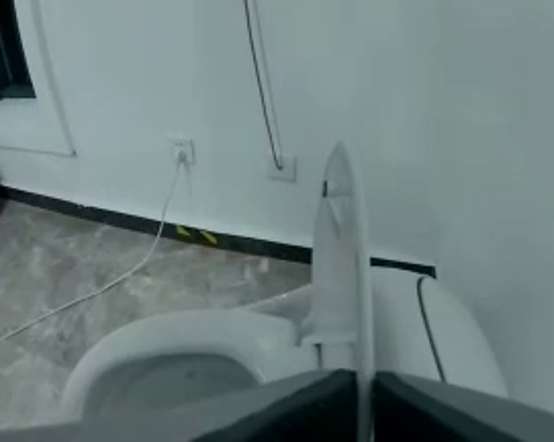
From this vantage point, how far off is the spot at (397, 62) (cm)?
67.0
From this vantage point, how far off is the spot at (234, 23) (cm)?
73.2
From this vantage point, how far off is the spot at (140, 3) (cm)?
76.2
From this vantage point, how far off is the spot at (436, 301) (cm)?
34.6
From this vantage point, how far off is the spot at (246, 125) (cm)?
91.8
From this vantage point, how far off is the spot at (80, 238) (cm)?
134.9
